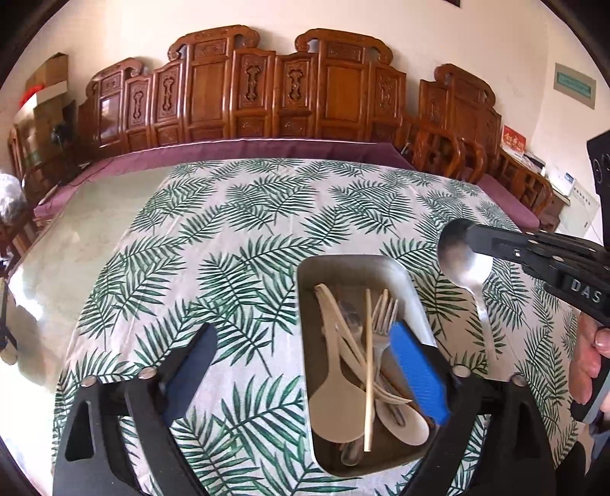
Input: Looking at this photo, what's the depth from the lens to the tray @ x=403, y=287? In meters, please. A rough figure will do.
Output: The depth is 0.24 meters.
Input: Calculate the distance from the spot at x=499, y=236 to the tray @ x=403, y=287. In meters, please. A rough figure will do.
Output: I get 0.14 meters.
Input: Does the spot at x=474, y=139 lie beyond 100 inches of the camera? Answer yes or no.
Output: no
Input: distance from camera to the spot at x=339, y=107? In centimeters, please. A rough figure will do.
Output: Approximately 101 centimeters.
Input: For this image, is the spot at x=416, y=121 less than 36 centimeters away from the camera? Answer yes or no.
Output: no
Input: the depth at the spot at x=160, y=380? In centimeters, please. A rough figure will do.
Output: I'd estimate 6 centimeters.
